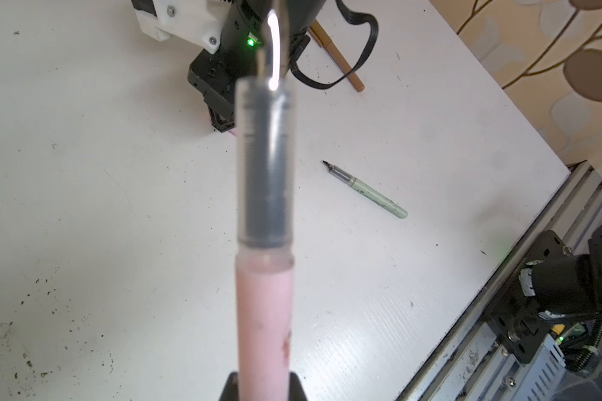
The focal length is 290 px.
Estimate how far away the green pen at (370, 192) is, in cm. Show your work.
Physical size: about 12.5 cm
Endpoints: (322, 161), (406, 216)
Size in pixels = sqrt((406 - 322)^2 + (216 - 161)^2) = 100 px
Depth = focal length * physical size / size in pixels = 290 * 12.5 / 100 = 36.2 cm
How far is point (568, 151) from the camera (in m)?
0.539
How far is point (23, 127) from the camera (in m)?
0.284
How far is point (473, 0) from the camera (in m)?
0.550
